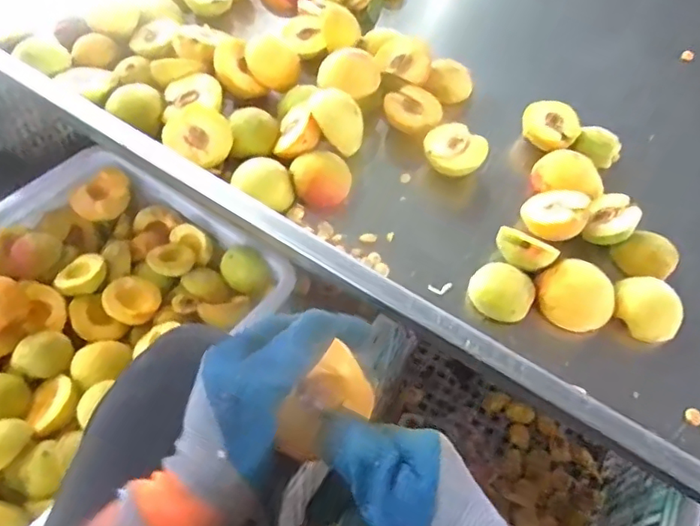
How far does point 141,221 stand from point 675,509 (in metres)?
0.66

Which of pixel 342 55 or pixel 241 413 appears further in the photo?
pixel 342 55

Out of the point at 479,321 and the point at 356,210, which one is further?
the point at 356,210

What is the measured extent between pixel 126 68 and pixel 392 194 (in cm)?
31.3

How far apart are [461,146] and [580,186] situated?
0.386ft

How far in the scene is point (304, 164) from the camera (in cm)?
54.3

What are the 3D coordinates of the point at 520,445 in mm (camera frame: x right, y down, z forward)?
(252, 270, 846)

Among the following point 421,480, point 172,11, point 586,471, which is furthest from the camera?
point 586,471

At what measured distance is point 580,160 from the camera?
55.0cm

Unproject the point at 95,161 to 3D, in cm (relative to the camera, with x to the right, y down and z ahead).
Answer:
(-32.4, -12.8, 72.8)

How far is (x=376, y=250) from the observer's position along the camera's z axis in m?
0.52

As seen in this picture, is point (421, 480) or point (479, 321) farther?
point (479, 321)

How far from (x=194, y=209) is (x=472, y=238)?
33.7 cm

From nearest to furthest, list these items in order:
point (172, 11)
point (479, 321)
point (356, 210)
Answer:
point (479, 321), point (356, 210), point (172, 11)

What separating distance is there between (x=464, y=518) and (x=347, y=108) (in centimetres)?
39.2

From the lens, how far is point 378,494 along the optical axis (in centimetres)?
27.3

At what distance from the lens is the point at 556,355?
0.48 meters

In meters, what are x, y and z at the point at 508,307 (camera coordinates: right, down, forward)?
(0.132, 0.037, 0.479)

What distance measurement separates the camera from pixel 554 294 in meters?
0.48

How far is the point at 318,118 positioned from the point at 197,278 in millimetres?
248

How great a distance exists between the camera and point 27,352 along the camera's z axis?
59.8cm

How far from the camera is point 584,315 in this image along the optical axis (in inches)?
18.77

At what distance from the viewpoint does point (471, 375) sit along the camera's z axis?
0.88 metres
